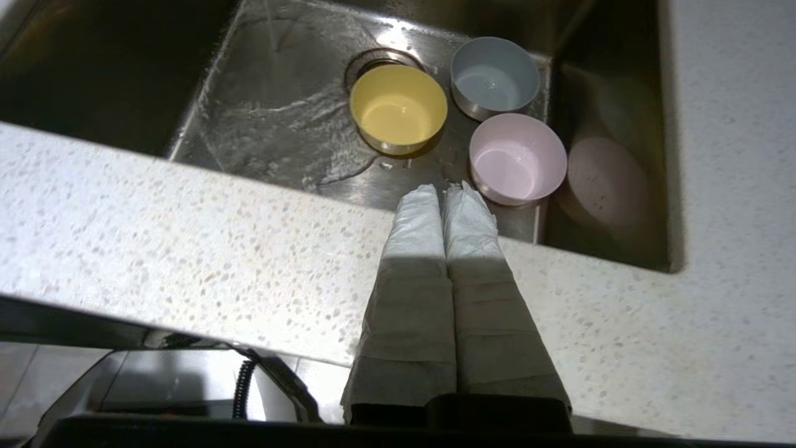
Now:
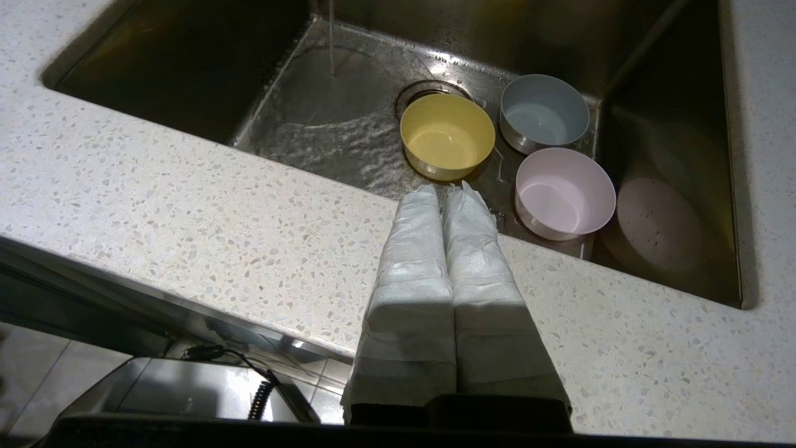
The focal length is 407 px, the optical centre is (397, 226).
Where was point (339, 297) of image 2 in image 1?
[296, 304]
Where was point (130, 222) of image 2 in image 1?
[74, 251]
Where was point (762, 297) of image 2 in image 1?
[686, 261]
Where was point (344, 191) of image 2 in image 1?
[291, 197]
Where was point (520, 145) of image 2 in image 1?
[472, 112]
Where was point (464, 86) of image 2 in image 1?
[413, 52]
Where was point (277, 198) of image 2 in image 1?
[224, 210]
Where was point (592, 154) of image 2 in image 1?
[544, 115]
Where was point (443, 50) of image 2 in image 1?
[389, 14]
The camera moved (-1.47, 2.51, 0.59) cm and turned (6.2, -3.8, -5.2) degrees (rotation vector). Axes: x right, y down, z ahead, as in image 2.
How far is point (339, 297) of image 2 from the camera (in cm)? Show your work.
Match in image 1: (296, 304)
Lens distortion: small
Corrected for the turn = (296, 304) rotated by (-6.2, 3.8, 5.2) degrees = (313, 341)
Parallax in y = 341 − 297 = 44 px
Pixels from centre = 341 − 226 = 115 px
Depth = (focal length × move down − pixels from centre × move ahead) ÷ parallax = (407 × 2.51 − 115 × 0.59) ÷ 44 = (1021.57 − 67.85) ÷ 44 = 953.72 ÷ 44 = 21.7 cm
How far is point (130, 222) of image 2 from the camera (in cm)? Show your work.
Match in image 1: (74, 251)
Lens distortion: small
Corrected for the turn = (74, 251) rotated by (-6.2, 3.8, 5.2) degrees = (111, 266)
Parallax in y = 266 − 222 = 44 px
Pixels from centre = 266 − 226 = 40 px
Depth = (focal length × move down − pixels from centre × move ahead) ÷ parallax = (407 × 2.51 − 40 × 0.59) ÷ 44 = (1021.57 − 23.6) ÷ 44 = 997.97 ÷ 44 = 22.7 cm
